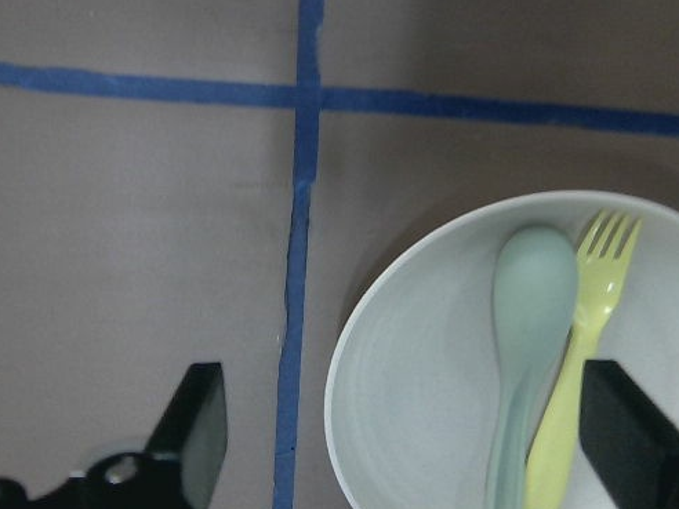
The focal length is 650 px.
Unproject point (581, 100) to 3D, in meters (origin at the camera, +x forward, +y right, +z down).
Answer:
(0.267, 0.102, -0.065)

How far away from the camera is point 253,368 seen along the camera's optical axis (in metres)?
0.305

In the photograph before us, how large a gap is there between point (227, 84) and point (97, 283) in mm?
106

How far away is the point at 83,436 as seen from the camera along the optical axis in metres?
0.315

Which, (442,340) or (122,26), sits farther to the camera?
(442,340)

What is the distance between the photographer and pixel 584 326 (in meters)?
0.282

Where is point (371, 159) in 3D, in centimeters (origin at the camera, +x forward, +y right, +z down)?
(27.5, 1.4, -4.1)

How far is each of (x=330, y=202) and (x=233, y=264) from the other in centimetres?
5.2

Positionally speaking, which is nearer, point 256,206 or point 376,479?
point 256,206

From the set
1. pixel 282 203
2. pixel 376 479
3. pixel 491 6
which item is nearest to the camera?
pixel 491 6

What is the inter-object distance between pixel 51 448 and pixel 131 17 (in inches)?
8.08

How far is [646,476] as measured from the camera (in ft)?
0.366

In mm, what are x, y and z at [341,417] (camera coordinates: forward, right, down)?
(283, 1, 70)

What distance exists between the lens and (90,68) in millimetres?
262

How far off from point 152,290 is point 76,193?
0.053 metres

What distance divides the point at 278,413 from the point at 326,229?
0.309 ft

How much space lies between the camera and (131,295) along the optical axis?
293 millimetres

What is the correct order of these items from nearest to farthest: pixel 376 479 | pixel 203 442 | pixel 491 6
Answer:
pixel 203 442
pixel 491 6
pixel 376 479

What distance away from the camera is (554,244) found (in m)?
0.277

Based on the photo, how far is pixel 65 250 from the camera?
0.939ft

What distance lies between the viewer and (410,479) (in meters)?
0.311

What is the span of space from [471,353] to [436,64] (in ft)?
0.440

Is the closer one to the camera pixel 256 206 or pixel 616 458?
pixel 616 458
